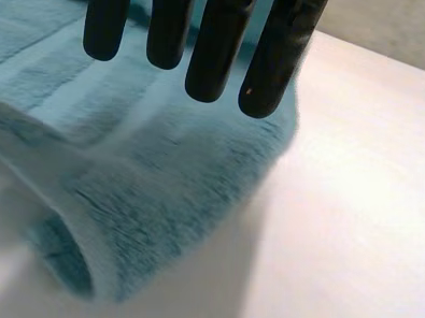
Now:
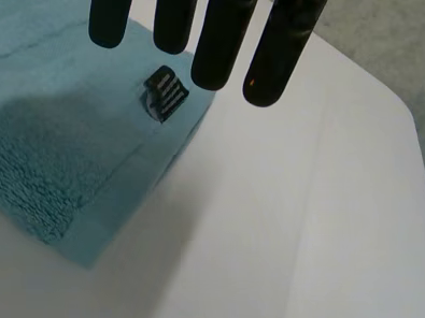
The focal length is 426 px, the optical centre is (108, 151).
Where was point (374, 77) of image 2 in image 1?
out of view
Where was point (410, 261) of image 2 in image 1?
out of view
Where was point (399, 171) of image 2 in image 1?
out of view
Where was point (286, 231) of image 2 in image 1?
out of view
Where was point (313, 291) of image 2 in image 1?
out of view
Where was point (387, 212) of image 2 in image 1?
out of view
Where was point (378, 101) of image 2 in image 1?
out of view
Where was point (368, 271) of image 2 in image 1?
out of view
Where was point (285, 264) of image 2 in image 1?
out of view
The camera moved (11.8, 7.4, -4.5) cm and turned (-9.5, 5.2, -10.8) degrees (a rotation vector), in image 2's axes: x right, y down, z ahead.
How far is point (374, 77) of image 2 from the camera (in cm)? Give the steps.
In image 1: out of view, so can't triangulate
Estimated depth ≈ 58.8 cm
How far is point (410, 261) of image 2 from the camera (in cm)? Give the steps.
In image 1: out of view, so can't triangulate
Estimated depth ≈ 32.7 cm
